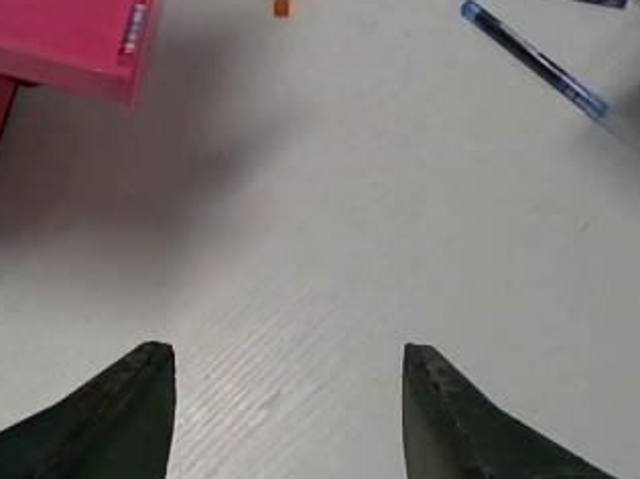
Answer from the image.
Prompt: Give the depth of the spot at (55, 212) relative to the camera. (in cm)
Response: roughly 42.0 cm

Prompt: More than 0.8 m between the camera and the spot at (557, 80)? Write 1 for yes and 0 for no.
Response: 0

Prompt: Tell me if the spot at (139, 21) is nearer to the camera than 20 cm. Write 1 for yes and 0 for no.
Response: 0

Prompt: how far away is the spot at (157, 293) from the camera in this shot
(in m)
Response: roughly 0.406 m

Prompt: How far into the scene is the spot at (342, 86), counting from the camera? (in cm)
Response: roughly 47.6 cm

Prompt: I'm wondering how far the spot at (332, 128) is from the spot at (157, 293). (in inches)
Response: roughly 5.5 in

